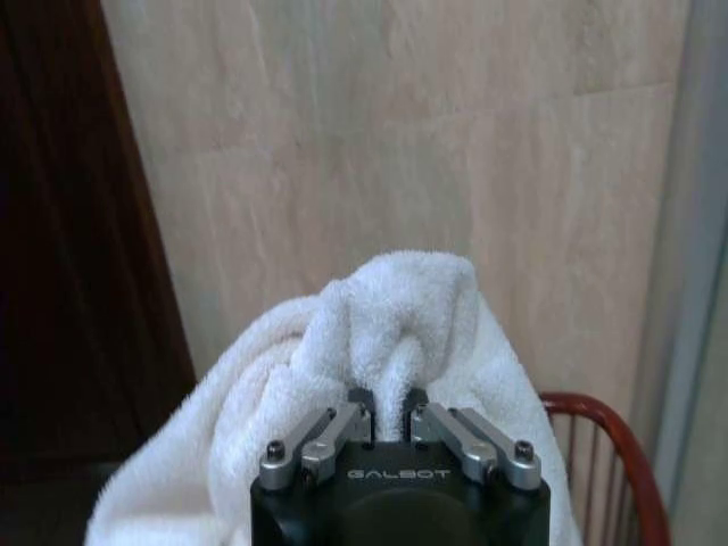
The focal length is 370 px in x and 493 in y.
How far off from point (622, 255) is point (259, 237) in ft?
1.38

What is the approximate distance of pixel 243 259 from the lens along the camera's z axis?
0.46m

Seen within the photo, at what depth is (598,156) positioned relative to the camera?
38.5 centimetres

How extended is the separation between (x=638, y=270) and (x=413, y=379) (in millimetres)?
366

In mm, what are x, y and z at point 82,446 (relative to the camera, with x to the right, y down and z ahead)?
(-488, 216, 628)

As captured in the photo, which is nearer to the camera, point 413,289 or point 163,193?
point 413,289

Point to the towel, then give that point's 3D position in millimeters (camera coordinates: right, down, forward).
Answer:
[375,329], at (5, 22, 213)

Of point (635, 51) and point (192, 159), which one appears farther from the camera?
point (192, 159)

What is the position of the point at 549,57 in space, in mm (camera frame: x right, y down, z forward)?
(179, -162, 362)

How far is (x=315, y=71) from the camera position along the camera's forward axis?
38.7 centimetres

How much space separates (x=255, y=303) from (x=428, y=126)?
265 mm

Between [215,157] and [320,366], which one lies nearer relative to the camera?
[320,366]

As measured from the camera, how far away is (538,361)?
0.45m

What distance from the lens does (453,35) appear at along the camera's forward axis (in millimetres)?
366

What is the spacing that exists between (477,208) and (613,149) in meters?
0.14

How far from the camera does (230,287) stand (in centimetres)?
46.8

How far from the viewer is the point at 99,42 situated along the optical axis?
1.286ft

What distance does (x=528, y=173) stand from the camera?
39.6 centimetres
